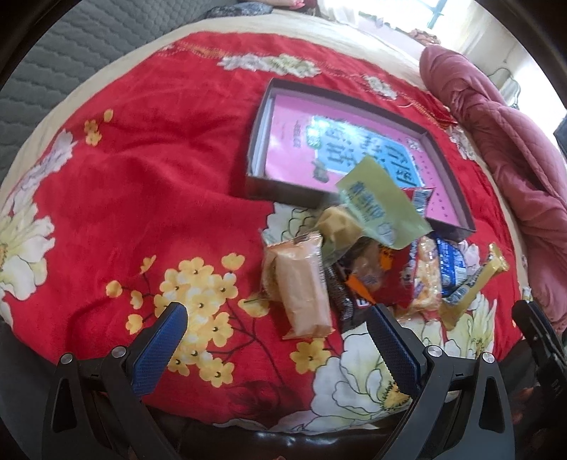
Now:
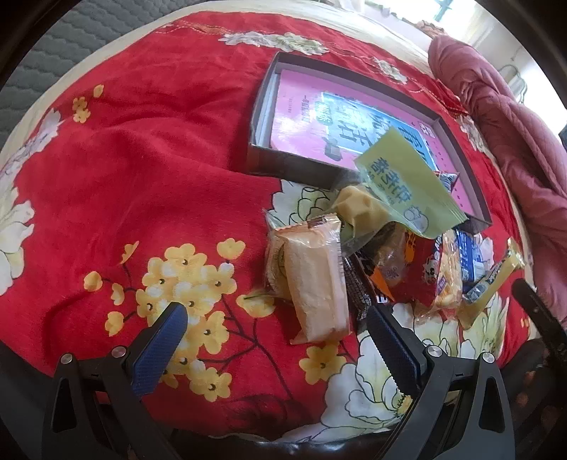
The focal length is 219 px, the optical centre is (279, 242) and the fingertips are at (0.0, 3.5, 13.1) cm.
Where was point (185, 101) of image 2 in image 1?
[188, 128]
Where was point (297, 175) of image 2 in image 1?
[288, 198]
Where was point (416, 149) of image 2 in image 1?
[400, 166]
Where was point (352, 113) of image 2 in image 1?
[340, 135]
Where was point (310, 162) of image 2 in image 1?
[298, 187]
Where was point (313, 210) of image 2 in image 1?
[302, 227]
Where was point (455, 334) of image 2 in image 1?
[438, 334]
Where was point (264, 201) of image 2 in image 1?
[259, 221]
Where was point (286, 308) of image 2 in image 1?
[278, 309]
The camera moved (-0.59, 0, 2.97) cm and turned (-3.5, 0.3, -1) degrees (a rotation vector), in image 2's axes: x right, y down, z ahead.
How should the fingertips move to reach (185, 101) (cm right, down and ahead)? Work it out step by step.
In image 1: (188, 128)
Lens distortion: too large to triangulate
Estimated depth ≈ 18.7 cm
Right of the camera ≈ -10.3 cm
Down from the camera ≈ -15.5 cm
From the fingertips = (right, down, depth) − fingertips = (-10.3, -15.5, 18.7) − (0.0, 3.5, 13.1) = (-10.3, -19.0, 5.6) cm
Between the fingers? no
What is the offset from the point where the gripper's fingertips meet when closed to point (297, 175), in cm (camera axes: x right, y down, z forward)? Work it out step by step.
In image 1: (288, 198)
Lens distortion: small
With the camera's turn undone = (288, 198) rotated by (3.5, -0.3, 1) degrees = (288, 184)
Shift in x = 288 − 297 = -9 px, too small to triangulate
Estimated depth ≈ 15.5 cm
Right of the camera ≈ 1.4 cm
Down from the camera ≈ -4.9 cm
From the fingertips = (right, down, depth) − fingertips = (1.4, -4.9, 15.5) − (0.0, 3.5, 13.1) = (1.4, -8.4, 2.4) cm
Between the fingers? no
